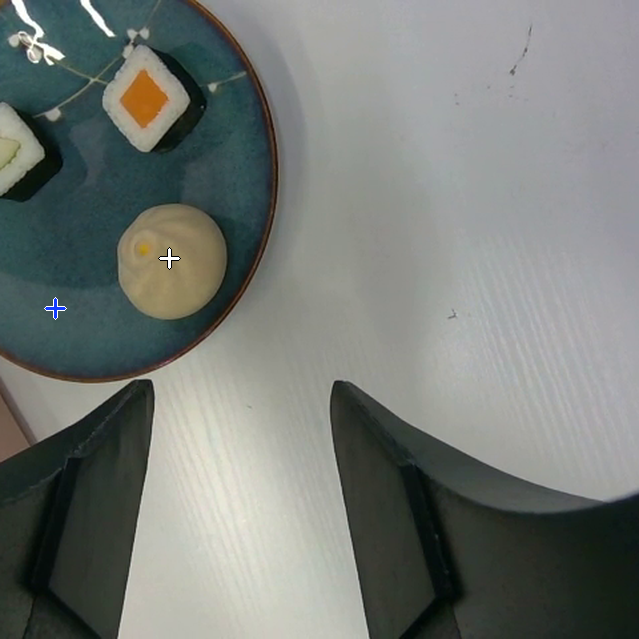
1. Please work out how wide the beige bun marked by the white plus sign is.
5.4 cm
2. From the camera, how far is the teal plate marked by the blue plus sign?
30.2 cm
